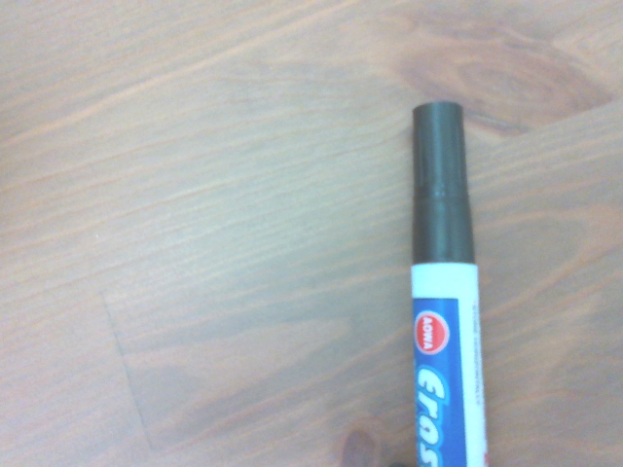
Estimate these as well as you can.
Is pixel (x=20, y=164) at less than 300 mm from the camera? yes
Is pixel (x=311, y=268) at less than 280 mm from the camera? yes
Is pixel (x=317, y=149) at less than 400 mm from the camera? yes
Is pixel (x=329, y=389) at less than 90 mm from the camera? no
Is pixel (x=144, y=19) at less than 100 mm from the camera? no
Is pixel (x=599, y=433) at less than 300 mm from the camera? yes
